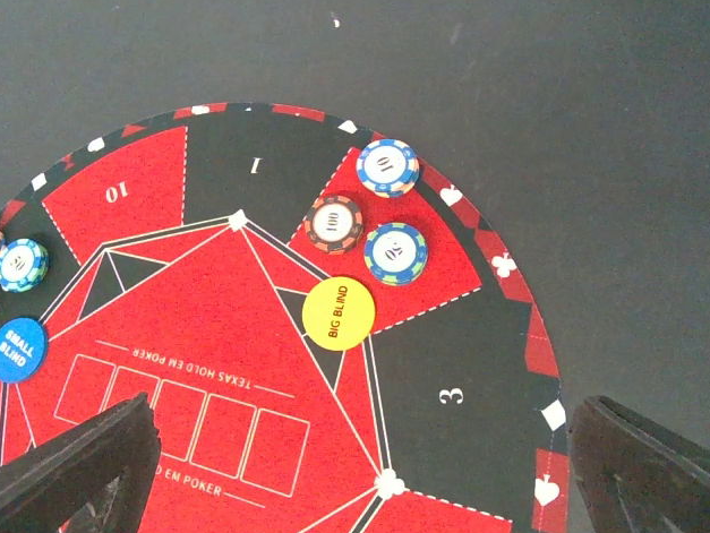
Depth reading at the spot at [271, 458] in mm? Format: JSON
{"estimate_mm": 277}

Depth comparison between the spot at [25, 233] and the spot at [119, 491]: which is farther? Format: JSON
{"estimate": "spot at [25, 233]"}

How far away does the spot at [393, 255] sit from the point where this was shot in mm? Format: JSON
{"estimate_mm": 285}

how far is the spot at [271, 458] from the spot at [616, 293] in real life
Use mm. Format: JSON
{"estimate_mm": 237}

distance from the spot at [119, 491] to the spot at [213, 384] in mm? Format: JSON
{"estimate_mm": 224}

Distance of the spot at [9, 407] from camera < 500 millimetres? Format: JSON
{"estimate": true}

Is the spot at [213, 384] nearer than 100 millimetres to the camera or not? Format: JSON
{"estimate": false}

Please report the distance between the lens and the spot at [616, 293]. Use mm. Format: JSON
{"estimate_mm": 271}

